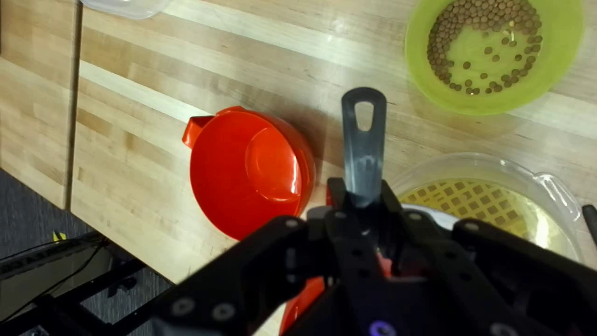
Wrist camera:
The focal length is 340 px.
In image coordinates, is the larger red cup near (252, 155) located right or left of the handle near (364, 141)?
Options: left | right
left
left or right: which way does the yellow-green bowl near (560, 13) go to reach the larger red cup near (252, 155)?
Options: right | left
left
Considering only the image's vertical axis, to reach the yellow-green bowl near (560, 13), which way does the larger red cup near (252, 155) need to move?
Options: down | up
up
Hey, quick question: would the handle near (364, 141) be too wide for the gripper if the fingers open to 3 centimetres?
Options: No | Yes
No
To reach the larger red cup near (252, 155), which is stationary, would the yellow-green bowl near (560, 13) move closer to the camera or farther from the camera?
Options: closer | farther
farther
